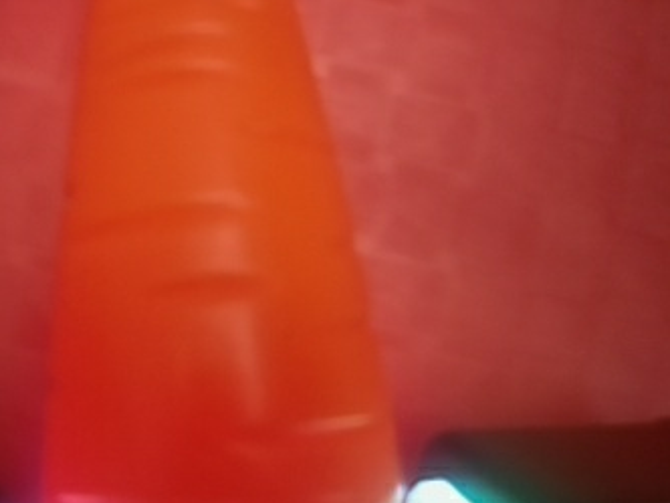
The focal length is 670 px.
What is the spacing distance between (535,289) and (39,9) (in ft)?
0.198

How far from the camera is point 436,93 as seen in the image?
7.5cm

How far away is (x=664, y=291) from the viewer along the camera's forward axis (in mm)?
81

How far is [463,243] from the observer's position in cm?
7.5

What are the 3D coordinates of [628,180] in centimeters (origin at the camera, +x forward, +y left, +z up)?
(8.0, -3.3, 0.8)

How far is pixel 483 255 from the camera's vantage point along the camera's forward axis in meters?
0.075

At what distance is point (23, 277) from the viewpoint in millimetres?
63

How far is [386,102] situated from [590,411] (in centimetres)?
4.1

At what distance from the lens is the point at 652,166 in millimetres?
81

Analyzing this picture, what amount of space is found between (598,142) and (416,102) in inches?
0.86

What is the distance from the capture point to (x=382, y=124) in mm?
73

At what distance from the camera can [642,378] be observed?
79 millimetres

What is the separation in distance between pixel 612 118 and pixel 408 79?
0.024 meters

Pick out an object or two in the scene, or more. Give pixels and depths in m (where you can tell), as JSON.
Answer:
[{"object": "textured red tray", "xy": [660, 130], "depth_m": 0.082}, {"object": "carrot", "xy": [212, 390]}]

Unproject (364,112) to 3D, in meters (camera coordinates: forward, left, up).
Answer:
(0.072, -0.003, 0.015)
